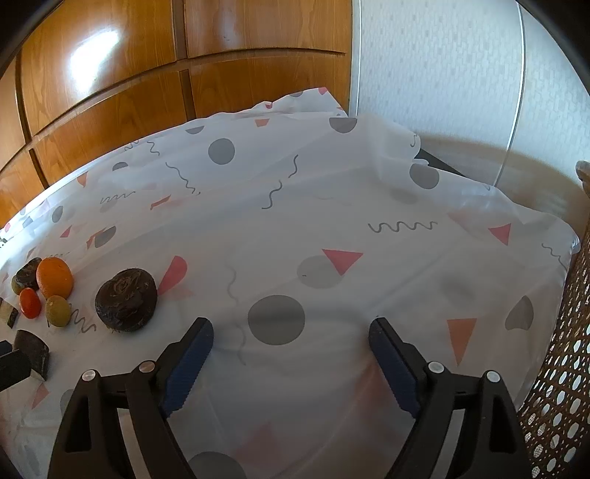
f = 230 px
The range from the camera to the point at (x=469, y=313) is 4.3 inches.
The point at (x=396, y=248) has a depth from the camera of 6.0 inches.
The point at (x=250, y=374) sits 3.8 inches from the camera.
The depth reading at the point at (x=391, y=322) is 4.4 inches.
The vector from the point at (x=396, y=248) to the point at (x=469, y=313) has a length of 2.8 inches.
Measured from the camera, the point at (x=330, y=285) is 5.2 inches away.
